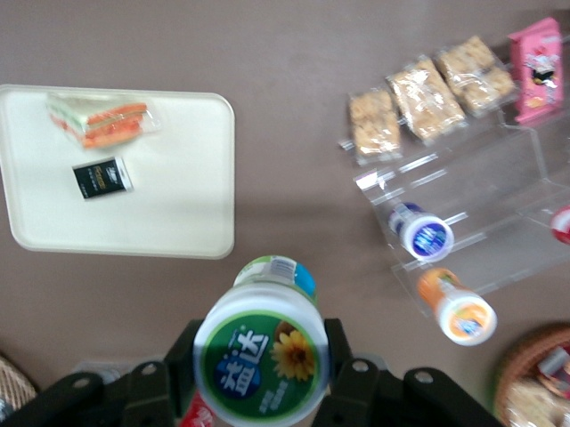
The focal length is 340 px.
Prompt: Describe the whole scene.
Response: A black gripper holds a white bottle with a green label showing a yellow flower, above a grey-brown surface. A white tray at the left carries a wrapped sandwich and a small dark packet. At the right, a clear plastic rack holds bottles and packaged snacks, and parts of woven baskets show at the lower edges.

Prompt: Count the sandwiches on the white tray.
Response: There is one sandwich on the tray.

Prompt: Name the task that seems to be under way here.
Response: Moving a gum bottle with a gripper

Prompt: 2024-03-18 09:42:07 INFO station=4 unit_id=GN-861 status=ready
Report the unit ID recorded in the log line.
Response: The unit ID is GN-861.

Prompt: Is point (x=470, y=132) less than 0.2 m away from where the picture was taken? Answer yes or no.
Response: No

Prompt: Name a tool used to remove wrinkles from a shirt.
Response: A clothes iron

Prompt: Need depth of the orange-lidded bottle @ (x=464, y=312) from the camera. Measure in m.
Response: Approx. 0.360 m

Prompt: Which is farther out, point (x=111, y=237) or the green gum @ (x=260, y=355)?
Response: Point (x=111, y=237)

